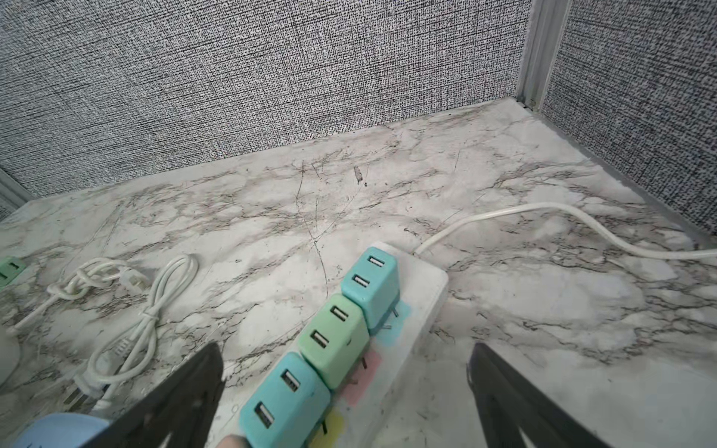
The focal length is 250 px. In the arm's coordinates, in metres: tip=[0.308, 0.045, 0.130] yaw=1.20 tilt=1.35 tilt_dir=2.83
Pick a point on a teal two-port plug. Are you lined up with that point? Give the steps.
Teal two-port plug: pixel (280, 416)
Spot straight below the gripper: (389, 439)
Offset right in the picture ≈ -0.047 m
Offset up in the picture ≈ -0.004 m
Picture right, in the arm's axes = (cos(yaw), sin(yaw)) = (cos(1.20), sin(1.20)) = (0.362, 0.932)
Picture up, in the arm's axes = (-sin(yaw), cos(yaw)) = (-0.932, 0.362)
Move = offset right × picture right + offset up × picture up = -0.047 × (0.362, 0.932) + (-0.004) × (-0.932, 0.362) = (-0.013, -0.045) m
Target = tip + move = (0.308, 0.045) + (-0.013, -0.045) = (0.295, 0.000) m
Length of the move = √((-0.013)² + (-0.045)²) = 0.047 m
Lined up (within 0.02 m)? 0.047 ≥ 0.02, so no
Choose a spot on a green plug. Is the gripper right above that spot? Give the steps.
Green plug: pixel (334, 336)
Spot straight below the gripper: (389, 439)
Offset right in the picture ≈ -0.020 m
Offset up in the picture ≈ 0.031 m
Picture right, in the arm's axes = (cos(yaw), sin(yaw)) = (cos(1.20), sin(1.20)) = (0.362, 0.932)
Picture up, in the arm's axes = (-sin(yaw), cos(yaw)) = (-0.932, 0.362)
Move = offset right × picture right + offset up × picture up = -0.020 × (0.362, 0.932) + 0.031 × (-0.932, 0.362) = (-0.036, -0.007) m
Target = tip + move = (0.308, 0.045) + (-0.036, -0.007) = (0.272, 0.038) m
Length of the move = √((-0.036)² + (-0.007)²) = 0.037 m
Lined up (within 0.02 m)? 0.037 ≥ 0.02, so no
